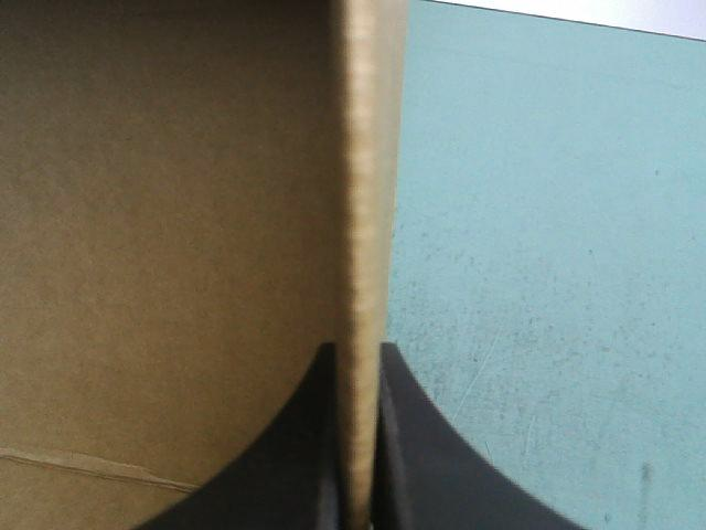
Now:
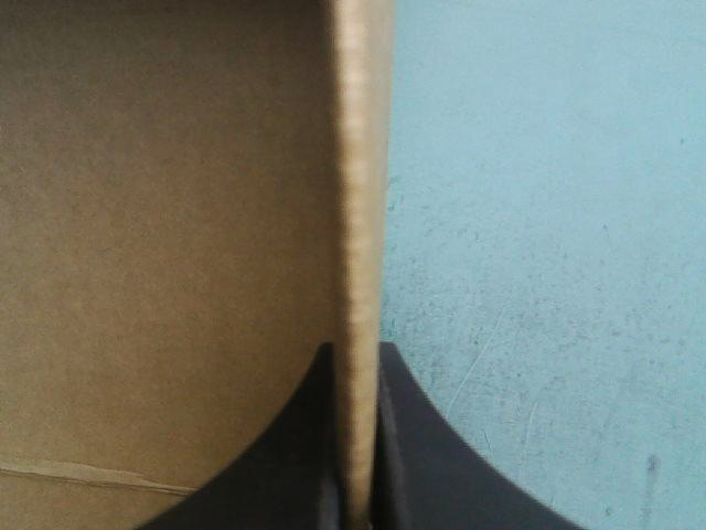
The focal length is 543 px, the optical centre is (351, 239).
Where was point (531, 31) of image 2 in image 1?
[515, 76]
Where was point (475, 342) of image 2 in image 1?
[475, 360]
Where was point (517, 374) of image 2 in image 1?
[515, 389]
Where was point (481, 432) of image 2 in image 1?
[483, 444]
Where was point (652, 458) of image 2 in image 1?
[645, 466]
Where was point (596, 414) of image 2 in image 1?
[590, 425]
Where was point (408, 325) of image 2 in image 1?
[411, 344]
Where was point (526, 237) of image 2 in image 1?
[518, 261]
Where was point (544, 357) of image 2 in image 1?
[539, 372]
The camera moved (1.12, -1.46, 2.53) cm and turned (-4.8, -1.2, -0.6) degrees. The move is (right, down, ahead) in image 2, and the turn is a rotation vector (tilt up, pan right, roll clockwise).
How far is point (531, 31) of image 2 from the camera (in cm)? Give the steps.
In image 1: (515, 76)
Lens distortion: small
With the camera's turn undone = (515, 76) rotated by (4.8, 1.2, 0.6) degrees = (535, 26)
Parallax in y = 26 - 31 = -5 px, too small to triangulate
Depth ≈ 42.3 cm
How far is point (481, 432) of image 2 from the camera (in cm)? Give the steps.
In image 1: (483, 444)
Lens distortion: small
With the camera's turn undone = (483, 444) rotated by (4.8, 1.2, 0.6) degrees = (489, 396)
Parallax in y = 396 - 432 = -36 px
Pixels from centre = 396 - 239 = 157 px
Depth = (focal length × move down - pixels from centre × move ahead) / parallax = (543 × (-1.46) - 157 × 2.53) / (-36) = (-792.78 - 397.21) / (-36) = -1189.99 / (-36) = 33.1 cm
